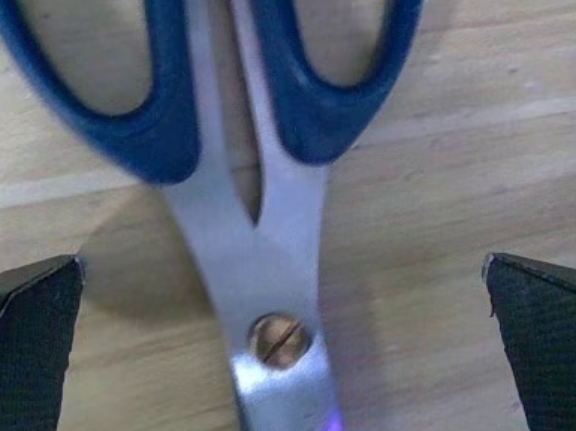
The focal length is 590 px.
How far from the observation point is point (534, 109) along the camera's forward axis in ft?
0.413

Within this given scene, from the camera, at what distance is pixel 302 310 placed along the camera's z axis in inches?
4.16

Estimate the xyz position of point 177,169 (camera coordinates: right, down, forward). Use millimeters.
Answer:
(-19, -8, 97)

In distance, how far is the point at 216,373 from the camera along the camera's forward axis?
0.109 meters

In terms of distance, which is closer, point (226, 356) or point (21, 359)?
point (21, 359)

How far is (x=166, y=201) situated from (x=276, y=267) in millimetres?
23

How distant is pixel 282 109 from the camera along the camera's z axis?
0.331ft

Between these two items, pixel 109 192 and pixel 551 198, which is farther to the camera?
pixel 551 198

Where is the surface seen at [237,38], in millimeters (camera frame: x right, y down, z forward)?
(-9, -31, 103)

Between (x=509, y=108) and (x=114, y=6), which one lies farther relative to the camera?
(x=509, y=108)

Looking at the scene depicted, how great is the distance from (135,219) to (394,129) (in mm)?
53

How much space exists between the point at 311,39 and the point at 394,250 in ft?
0.143

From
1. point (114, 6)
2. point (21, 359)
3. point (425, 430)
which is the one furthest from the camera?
point (425, 430)

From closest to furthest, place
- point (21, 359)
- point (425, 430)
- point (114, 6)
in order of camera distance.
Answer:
1. point (21, 359)
2. point (114, 6)
3. point (425, 430)

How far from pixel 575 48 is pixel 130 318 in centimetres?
10.6

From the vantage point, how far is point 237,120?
0.343 feet

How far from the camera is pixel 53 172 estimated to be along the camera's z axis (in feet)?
0.326

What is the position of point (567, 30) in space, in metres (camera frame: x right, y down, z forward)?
(0.058, -0.039, 0.127)

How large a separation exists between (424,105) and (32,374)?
0.283 feet

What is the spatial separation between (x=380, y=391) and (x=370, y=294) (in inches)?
0.78

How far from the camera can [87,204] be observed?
0.101 metres

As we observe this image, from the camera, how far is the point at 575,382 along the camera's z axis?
81mm

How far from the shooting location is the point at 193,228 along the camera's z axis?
10.0 cm
